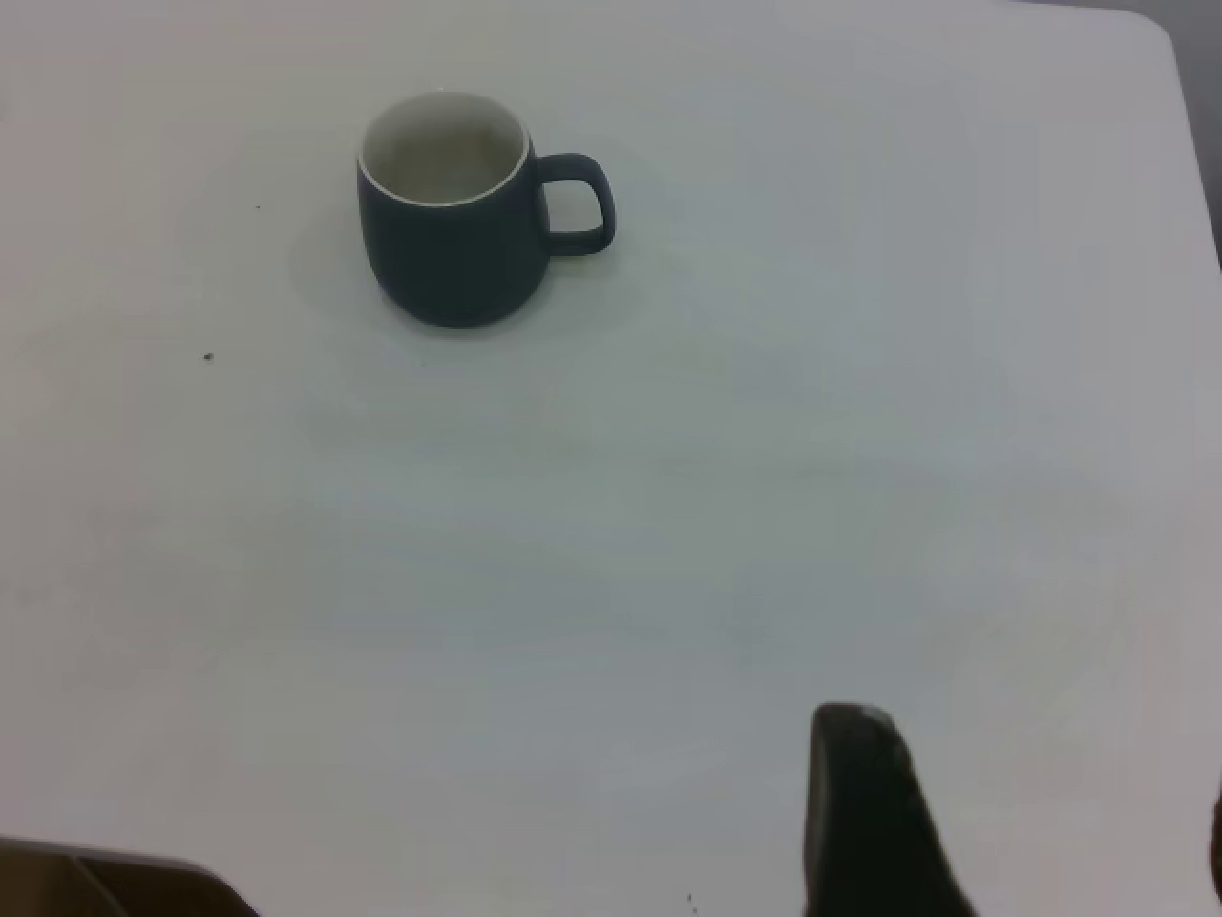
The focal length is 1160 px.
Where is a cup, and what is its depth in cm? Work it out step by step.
Position in the image: (461, 239)
Edges: (404, 102), (534, 289)
Size in pixels = √((534 - 404)² + (289 - 102)²) = 228 px
True size ≈ 10.9 cm
Depth = focal length × true size / size in pixels = 1160 × 10.9 / 228 = 55.5 cm
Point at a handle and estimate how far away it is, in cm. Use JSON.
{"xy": [566, 167], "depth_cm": 58.2}
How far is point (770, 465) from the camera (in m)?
0.551
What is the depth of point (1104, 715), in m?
0.484
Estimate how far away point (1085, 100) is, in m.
0.679
